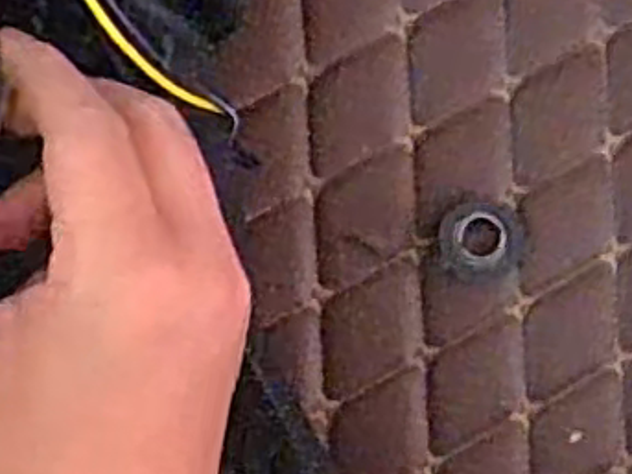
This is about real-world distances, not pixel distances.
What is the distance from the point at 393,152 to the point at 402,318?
0.07 m

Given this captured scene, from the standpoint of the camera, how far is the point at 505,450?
1.466 ft

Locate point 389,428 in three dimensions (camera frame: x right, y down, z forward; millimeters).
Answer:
(31, 80, 448)

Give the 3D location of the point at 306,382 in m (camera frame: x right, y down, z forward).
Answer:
(-0.003, 0.061, 0.450)

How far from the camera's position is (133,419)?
0.26m

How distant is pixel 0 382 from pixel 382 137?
0.22 meters

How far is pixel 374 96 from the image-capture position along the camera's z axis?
1.463 ft

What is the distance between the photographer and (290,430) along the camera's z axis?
0.45 meters

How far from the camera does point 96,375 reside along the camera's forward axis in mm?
254

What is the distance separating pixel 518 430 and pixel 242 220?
0.477ft

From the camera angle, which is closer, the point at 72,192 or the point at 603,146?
the point at 72,192

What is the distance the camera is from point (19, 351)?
0.851ft

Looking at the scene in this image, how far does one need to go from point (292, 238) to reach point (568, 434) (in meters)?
0.14

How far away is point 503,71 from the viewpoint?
44.1cm

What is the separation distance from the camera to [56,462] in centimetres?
25.9

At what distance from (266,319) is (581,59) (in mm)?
170

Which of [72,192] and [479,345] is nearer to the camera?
[72,192]

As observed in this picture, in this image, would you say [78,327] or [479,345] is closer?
[78,327]

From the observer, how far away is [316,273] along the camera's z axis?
1.474 feet

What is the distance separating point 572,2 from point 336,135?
0.371 feet

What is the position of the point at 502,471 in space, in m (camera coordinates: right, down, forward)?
(0.079, 0.100, 0.447)
